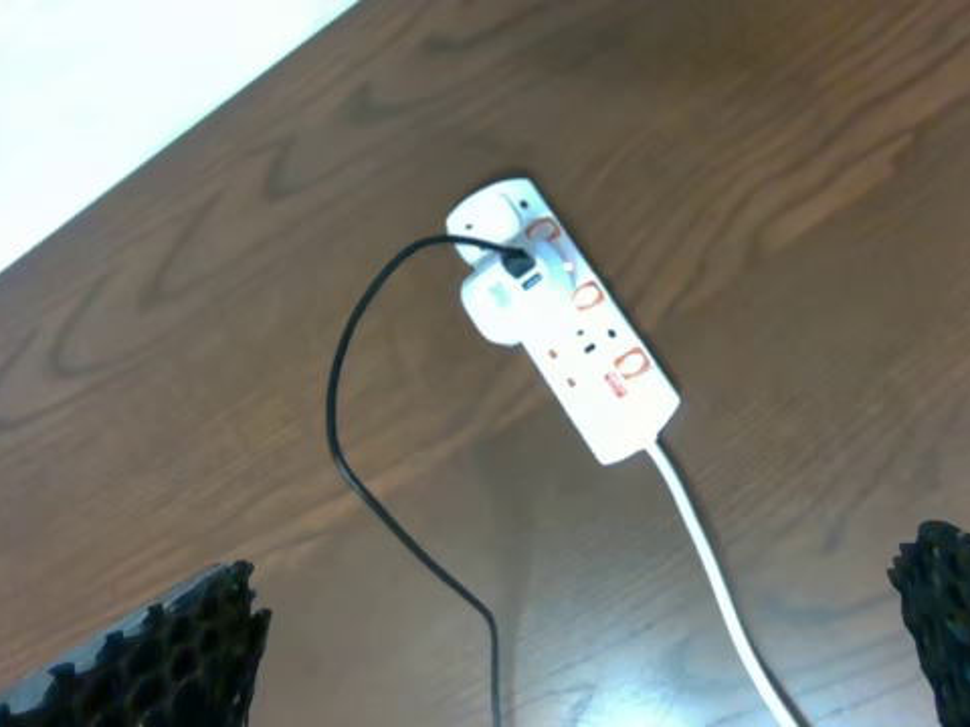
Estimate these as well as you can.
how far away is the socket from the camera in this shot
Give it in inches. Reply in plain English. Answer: The camera is 16.5 inches from the socket.
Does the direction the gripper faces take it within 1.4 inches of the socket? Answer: No.
